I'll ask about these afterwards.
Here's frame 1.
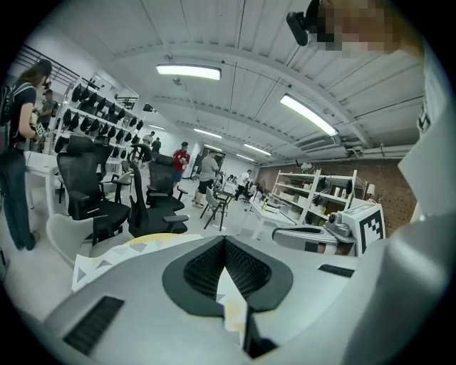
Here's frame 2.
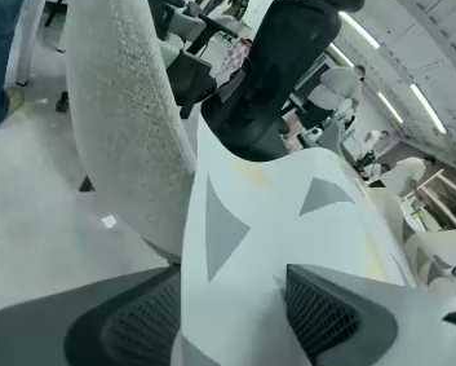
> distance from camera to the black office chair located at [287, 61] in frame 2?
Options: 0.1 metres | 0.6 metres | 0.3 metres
0.6 metres
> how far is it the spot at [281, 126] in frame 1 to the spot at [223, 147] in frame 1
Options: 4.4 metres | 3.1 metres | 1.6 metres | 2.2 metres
3.1 metres
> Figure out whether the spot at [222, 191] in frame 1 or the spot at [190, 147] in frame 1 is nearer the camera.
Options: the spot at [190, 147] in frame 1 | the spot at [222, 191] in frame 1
the spot at [222, 191] in frame 1
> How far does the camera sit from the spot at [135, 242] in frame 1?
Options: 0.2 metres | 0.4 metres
0.4 metres
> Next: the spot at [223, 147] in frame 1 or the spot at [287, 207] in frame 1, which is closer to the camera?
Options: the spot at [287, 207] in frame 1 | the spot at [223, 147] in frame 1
the spot at [287, 207] in frame 1
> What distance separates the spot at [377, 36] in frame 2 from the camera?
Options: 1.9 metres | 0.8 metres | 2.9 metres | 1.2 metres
2.9 metres
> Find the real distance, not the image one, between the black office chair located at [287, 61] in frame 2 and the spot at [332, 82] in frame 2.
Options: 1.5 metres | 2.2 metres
2.2 metres
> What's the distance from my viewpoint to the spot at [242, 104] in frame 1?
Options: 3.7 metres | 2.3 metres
2.3 metres
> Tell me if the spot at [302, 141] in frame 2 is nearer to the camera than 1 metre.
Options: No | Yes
Yes
